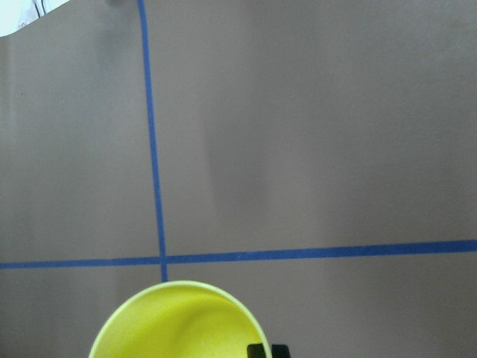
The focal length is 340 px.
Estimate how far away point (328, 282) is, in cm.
34.4
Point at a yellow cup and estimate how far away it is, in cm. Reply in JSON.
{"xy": [174, 318], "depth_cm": 19.4}
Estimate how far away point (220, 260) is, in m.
0.400
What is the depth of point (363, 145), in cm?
33.2
